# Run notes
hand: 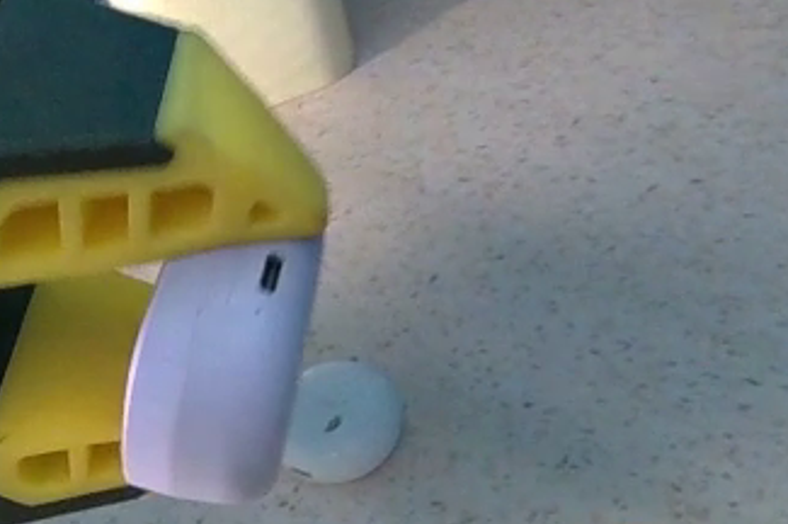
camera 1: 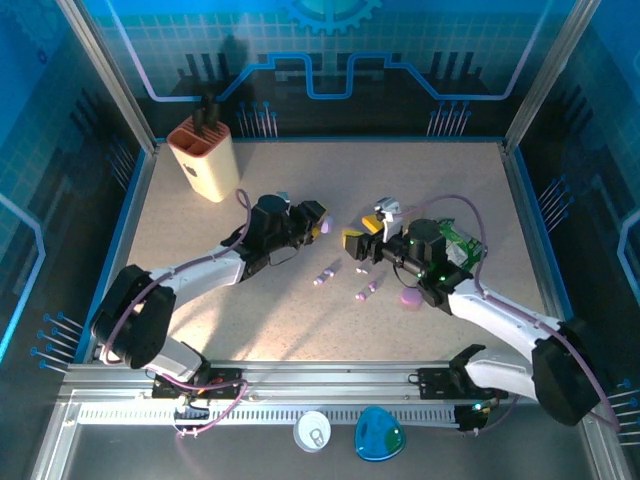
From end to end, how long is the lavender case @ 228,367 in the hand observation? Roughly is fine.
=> 4 cm, roughly.
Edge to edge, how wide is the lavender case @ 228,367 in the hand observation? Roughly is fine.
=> Approximately 3 cm.
